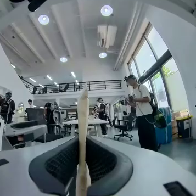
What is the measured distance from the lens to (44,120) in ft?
4.788

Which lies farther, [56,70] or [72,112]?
[72,112]

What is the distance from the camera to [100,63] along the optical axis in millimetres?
6501

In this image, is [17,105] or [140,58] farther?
[140,58]

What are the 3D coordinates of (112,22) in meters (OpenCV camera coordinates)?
(0.956, -4.042, 3.590)

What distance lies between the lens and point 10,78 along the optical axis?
8.019 ft

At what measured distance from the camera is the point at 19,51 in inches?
165.59

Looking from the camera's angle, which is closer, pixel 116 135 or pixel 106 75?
pixel 116 135

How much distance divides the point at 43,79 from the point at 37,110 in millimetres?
7246

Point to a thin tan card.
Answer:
(82, 121)

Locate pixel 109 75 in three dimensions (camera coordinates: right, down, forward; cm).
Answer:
(91.0, -172.6, 630.5)

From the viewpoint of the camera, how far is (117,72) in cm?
632.4

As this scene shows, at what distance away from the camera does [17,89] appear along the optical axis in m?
2.896

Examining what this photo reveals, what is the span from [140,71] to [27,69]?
9441 mm

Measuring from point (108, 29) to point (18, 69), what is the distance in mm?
8801

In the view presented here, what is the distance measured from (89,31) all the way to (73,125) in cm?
543.8

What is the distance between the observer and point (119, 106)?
6188mm

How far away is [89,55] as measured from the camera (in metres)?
6.181
